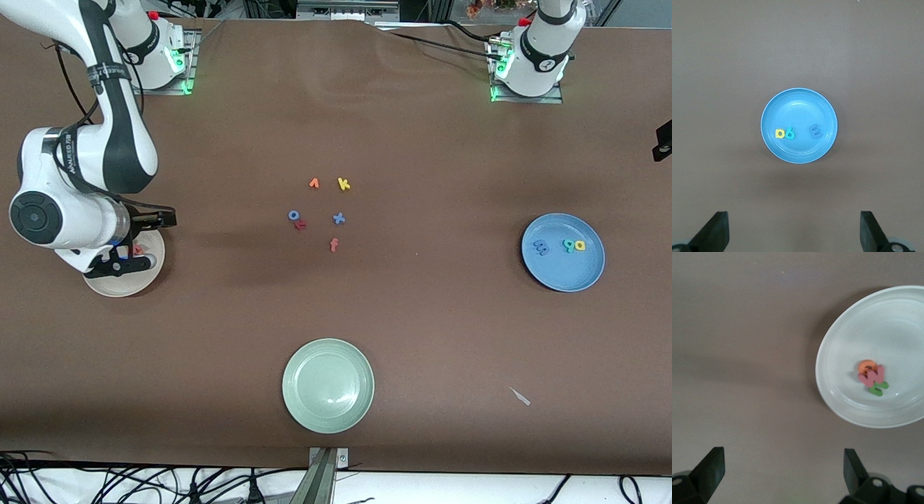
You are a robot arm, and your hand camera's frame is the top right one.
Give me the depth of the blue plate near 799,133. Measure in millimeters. about 597 millimeters
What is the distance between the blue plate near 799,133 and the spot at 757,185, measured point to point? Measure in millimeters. about 191 millimeters
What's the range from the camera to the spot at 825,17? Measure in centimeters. about 55.9 centimeters
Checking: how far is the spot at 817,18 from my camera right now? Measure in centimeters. about 56.1 centimeters
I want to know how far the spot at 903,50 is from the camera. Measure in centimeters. about 56.1 centimeters
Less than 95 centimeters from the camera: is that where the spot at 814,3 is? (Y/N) Y
